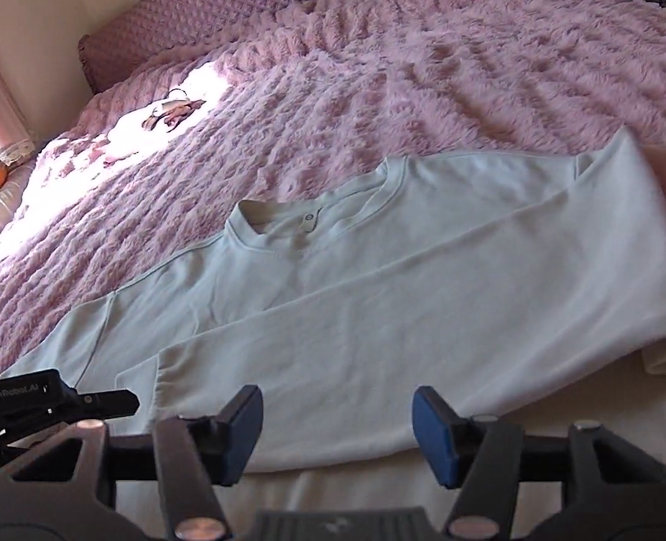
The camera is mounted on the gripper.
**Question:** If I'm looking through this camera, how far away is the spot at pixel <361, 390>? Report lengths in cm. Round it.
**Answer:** 26 cm.

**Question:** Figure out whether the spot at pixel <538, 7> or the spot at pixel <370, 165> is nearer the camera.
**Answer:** The spot at pixel <370, 165>.

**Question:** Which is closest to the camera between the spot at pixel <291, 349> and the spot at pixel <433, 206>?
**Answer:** The spot at pixel <291, 349>.

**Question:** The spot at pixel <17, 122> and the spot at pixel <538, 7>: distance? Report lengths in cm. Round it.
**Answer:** 175 cm.

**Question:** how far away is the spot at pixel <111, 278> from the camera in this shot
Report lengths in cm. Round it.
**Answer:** 53 cm.

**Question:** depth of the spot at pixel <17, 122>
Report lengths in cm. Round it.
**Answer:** 141 cm.

